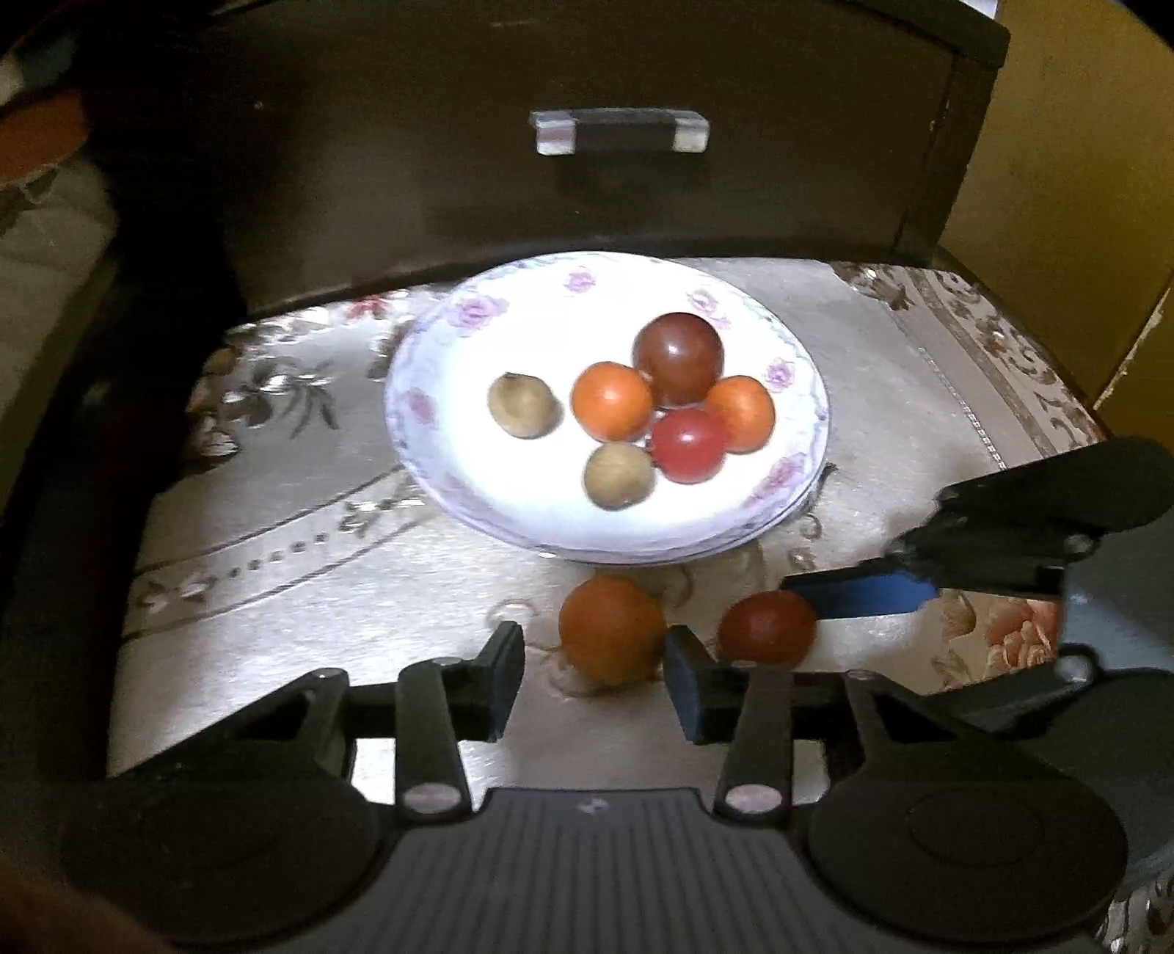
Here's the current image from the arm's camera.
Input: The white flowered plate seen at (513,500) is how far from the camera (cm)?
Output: around 20 cm
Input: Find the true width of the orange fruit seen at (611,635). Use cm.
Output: around 3 cm
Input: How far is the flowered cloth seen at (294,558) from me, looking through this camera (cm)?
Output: around 20 cm
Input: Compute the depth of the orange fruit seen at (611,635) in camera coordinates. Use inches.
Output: around 6 in
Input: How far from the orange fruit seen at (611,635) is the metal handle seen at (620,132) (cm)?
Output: around 24 cm
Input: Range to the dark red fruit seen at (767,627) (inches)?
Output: around 6 in
